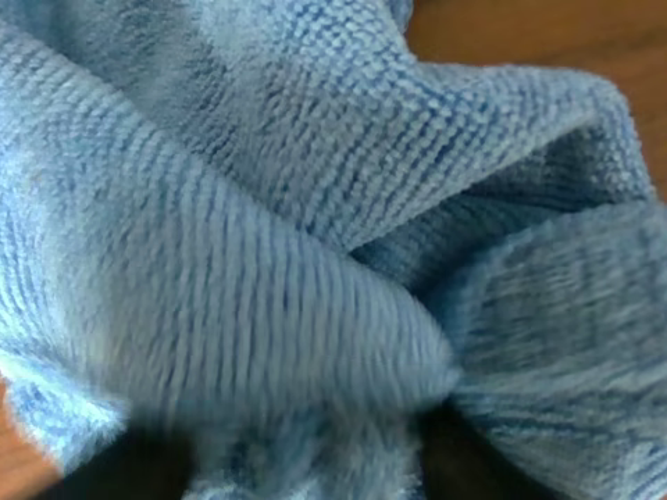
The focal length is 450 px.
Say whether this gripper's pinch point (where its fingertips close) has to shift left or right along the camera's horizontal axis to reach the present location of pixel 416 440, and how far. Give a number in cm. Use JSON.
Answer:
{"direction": "right", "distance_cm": 2.0}

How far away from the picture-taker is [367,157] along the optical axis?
8.2cm

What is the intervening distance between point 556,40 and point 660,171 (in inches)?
1.33

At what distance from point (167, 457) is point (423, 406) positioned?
0.042 metres

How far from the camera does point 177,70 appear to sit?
9.2 cm

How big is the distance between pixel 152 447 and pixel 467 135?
0.231 ft

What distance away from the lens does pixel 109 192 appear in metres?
0.077

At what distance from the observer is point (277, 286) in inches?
2.96

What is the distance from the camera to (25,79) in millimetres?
79

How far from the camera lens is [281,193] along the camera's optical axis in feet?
0.276

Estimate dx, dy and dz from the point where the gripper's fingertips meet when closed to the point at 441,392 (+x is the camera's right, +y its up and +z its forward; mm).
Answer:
(25, 10, -16)

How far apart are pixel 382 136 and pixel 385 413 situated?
0.048 meters

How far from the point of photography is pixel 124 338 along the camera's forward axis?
7.2cm

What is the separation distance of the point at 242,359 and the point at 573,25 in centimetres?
9.2

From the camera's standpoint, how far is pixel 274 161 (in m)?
0.085

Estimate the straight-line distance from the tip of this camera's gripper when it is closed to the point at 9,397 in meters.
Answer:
0.081

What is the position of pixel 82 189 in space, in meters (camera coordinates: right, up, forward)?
(-0.045, 0.011, 0.078)

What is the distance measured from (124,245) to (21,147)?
0.095 ft

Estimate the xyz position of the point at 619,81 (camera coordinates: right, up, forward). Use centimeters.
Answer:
(5.7, 3.4, 9.4)

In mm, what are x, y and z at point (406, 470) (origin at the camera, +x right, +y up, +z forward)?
(12, -38, 78)

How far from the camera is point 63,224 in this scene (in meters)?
0.078
